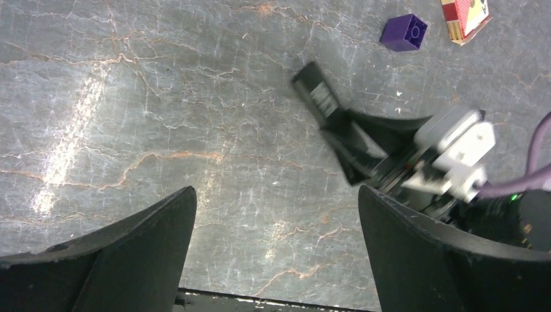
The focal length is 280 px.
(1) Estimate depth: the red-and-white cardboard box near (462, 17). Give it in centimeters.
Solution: 40.2 cm
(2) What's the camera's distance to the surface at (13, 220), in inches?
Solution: 9.8 in
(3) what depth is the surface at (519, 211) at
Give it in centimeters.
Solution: 20.5 cm
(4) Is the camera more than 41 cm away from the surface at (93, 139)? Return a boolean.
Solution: false
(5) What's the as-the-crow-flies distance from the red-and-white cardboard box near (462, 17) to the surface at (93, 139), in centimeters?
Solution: 49.7 cm
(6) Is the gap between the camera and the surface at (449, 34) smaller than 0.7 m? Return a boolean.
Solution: true
